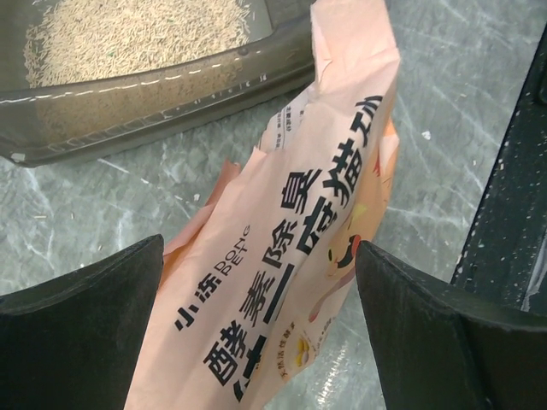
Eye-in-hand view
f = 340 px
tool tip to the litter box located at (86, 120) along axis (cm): 14.3
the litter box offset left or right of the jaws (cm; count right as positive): -14.7
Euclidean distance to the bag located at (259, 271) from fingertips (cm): 2.0
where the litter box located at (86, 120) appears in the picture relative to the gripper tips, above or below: above
